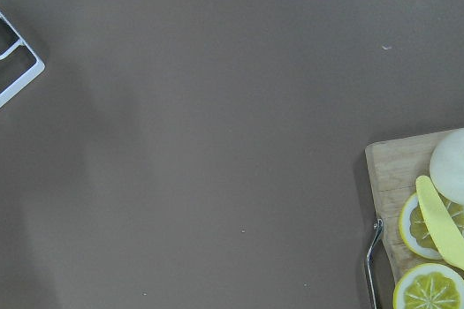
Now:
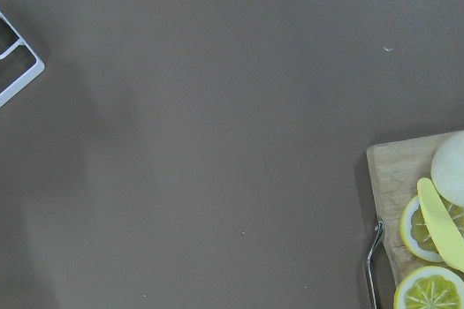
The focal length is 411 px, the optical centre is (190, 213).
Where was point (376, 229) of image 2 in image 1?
[376, 226]
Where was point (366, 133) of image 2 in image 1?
[365, 132]
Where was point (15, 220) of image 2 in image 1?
[16, 219]
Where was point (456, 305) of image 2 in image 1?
[455, 302]
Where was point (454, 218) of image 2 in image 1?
[453, 215]
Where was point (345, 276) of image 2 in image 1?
[344, 274]
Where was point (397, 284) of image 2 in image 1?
[396, 282]
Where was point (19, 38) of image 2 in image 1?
[19, 38]
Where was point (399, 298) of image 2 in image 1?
[398, 296]
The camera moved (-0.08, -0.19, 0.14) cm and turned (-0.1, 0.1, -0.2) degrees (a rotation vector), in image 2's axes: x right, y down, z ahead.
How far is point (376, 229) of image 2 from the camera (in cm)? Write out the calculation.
Match in image 1: (376, 226)
Lens distortion: small
Corrected for the turn = (376, 226) rotated by (0.1, -0.1, 0.2) degrees = (375, 226)
Parallax in y = 226 - 229 = -3 px, too small to triangulate
Depth by eye: about 34.0 cm
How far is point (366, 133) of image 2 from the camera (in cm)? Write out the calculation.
Match in image 1: (365, 132)
Lens distortion: small
Corrected for the turn = (365, 132) rotated by (0.1, -0.1, 0.2) degrees = (364, 132)
Parallax in x = 364 - 366 = -2 px, too small to triangulate
Depth by eye: about 34.9 cm
